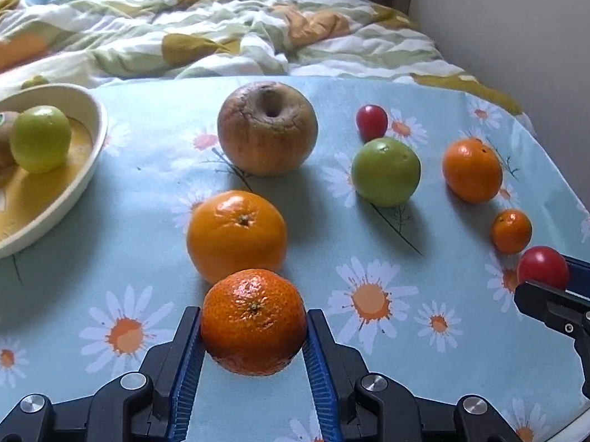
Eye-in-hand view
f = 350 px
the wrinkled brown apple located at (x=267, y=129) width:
6.9 cm
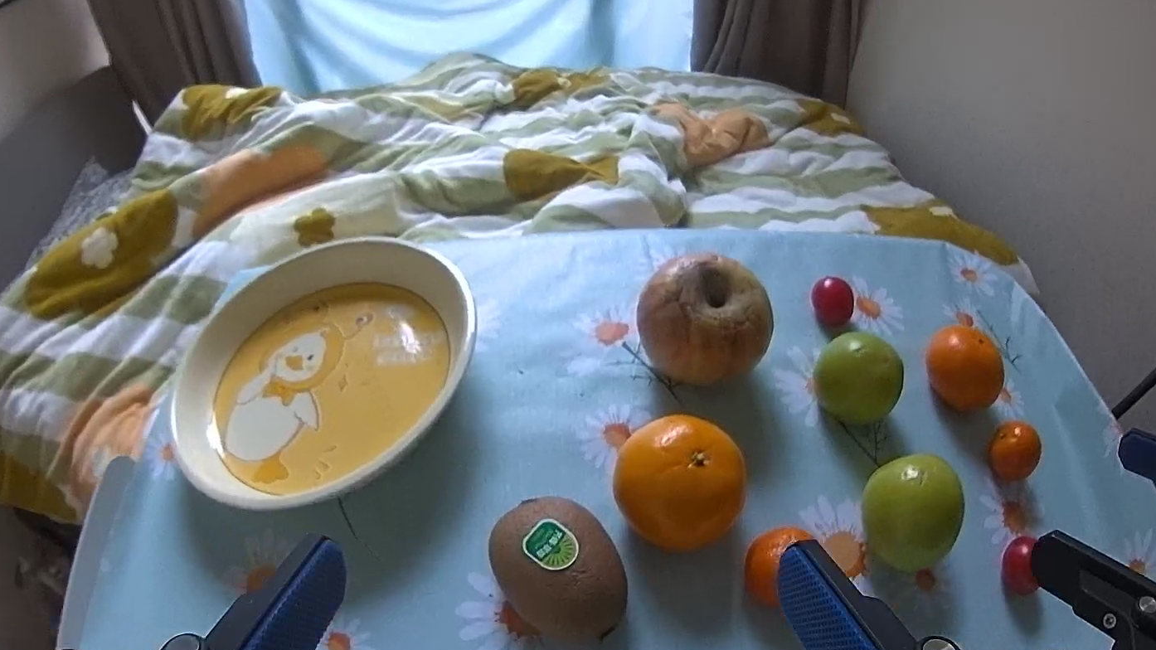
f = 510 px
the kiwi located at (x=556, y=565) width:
4.8 cm
